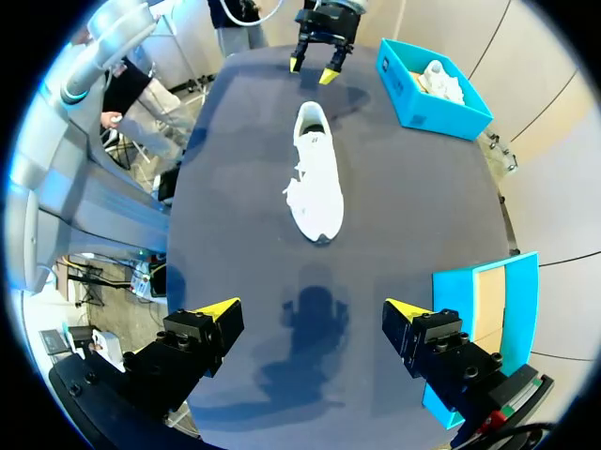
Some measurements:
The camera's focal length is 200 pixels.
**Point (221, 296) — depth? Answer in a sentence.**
From the lens, point (221, 296) is about 38.3 centimeters away.

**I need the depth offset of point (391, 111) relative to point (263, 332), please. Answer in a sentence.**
Seen from the camera, point (391, 111) lies further off than point (263, 332) by about 12.2 centimeters.

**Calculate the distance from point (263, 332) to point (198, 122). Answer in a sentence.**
Point (263, 332) and point (198, 122) sit about 64.6 centimeters from each other.

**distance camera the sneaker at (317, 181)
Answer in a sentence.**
Looking through the camera, the sneaker at (317, 181) is about 34.7 centimeters away.

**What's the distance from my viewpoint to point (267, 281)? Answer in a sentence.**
From where the picture was taken, point (267, 281) is about 39.1 centimeters away.

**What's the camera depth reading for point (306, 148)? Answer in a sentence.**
From the look of it, point (306, 148) is 35.6 centimeters from the camera.

